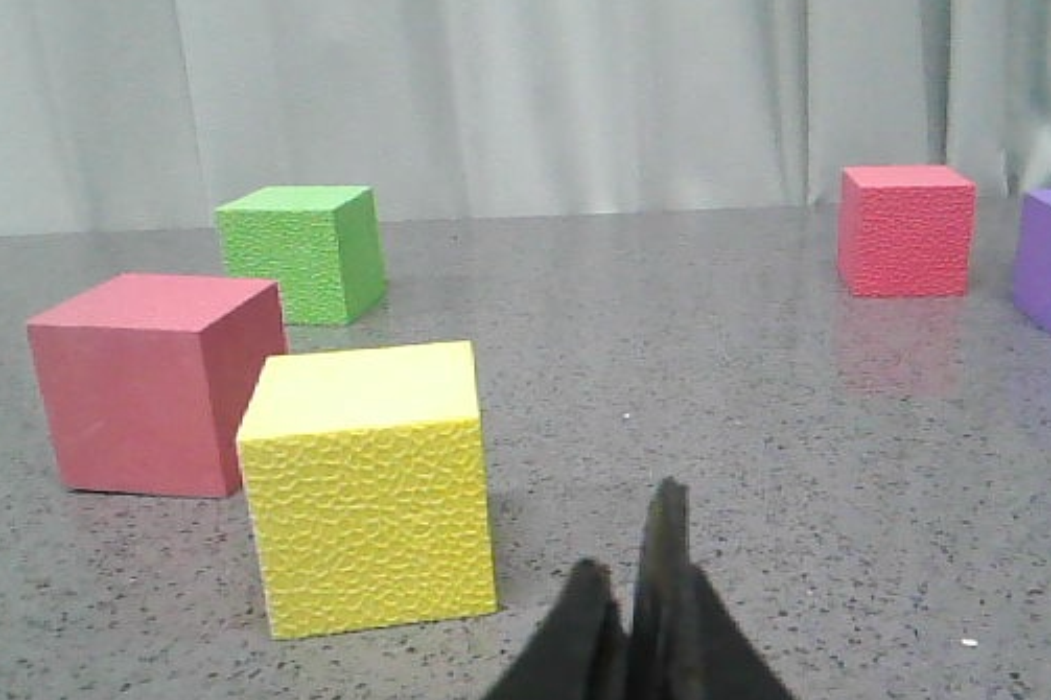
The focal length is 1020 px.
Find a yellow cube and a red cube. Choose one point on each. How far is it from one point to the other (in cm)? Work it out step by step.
Yellow cube: at (360, 444), depth ≈ 26.0 cm
Red cube: at (147, 360), depth ≈ 33.5 cm
Difference in the image plane ≈ 9.3 cm
Depth difference = 33.5 - 26.0 = 7.5 cm
Straight-line distance = √(difference in the image plane² + depth difference²) = √(9.3² + 7.5²) = 11.9 cm
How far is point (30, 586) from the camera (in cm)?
30.4
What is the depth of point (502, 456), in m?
0.381
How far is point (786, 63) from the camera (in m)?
0.754
